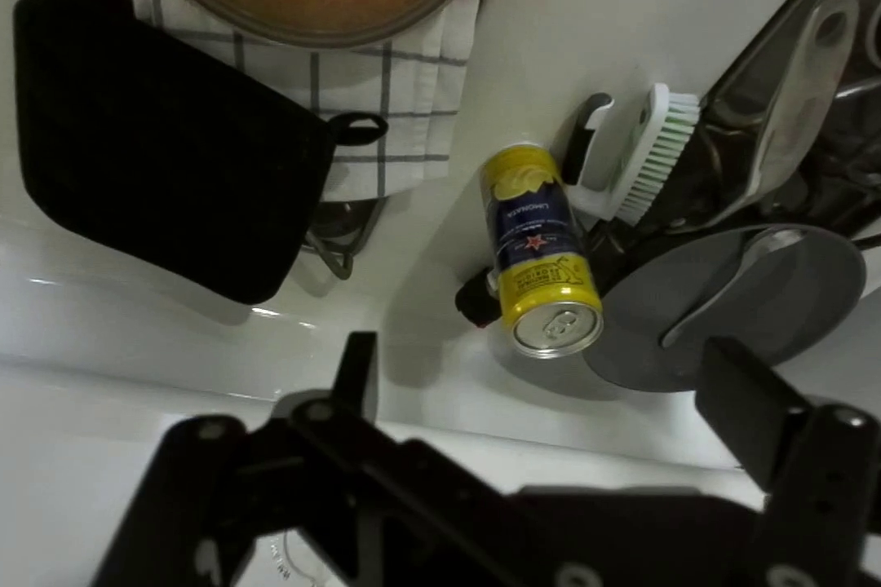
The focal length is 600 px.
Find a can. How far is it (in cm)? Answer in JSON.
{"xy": [546, 282], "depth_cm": 33.6}
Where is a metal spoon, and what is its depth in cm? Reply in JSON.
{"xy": [763, 241], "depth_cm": 44.1}
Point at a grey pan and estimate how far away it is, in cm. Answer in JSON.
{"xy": [792, 298], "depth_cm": 48.4}
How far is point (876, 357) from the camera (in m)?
0.613
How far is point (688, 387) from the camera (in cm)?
55.2
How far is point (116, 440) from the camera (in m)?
0.377
